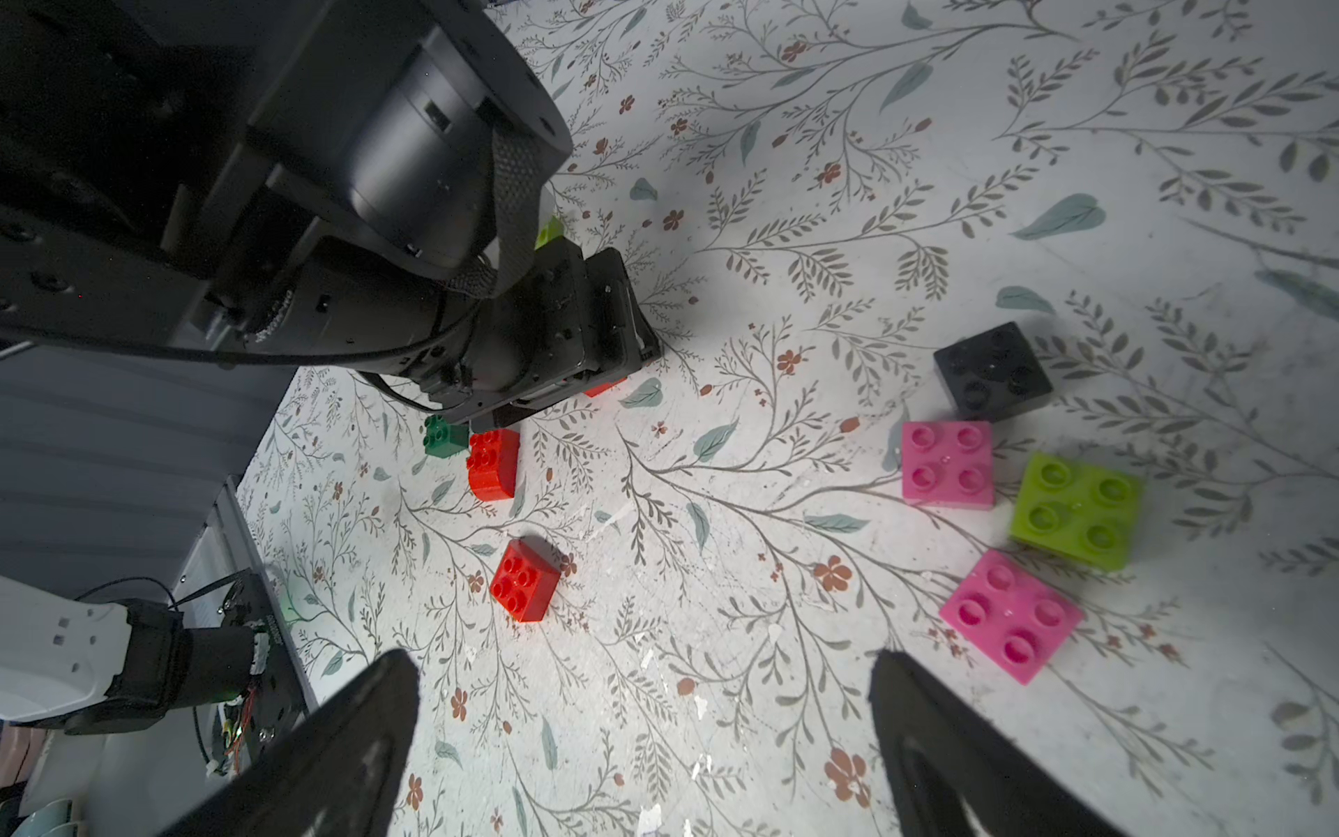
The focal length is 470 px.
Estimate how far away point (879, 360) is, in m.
0.238
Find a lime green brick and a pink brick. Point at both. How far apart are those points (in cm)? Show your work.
Lime green brick: pixel (1076, 513), depth ≈ 16.8 cm
Pink brick: pixel (1006, 612), depth ≈ 17.0 cm
Difference across the image ≈ 4.1 cm
Depth difference = 17.0 - 16.8 = 0.2 cm
Straight-line distance = √(difference across the image² + depth difference²) = √(4.1² + 0.2²) = 4.1 cm
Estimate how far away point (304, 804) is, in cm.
6.7
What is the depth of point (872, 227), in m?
0.259
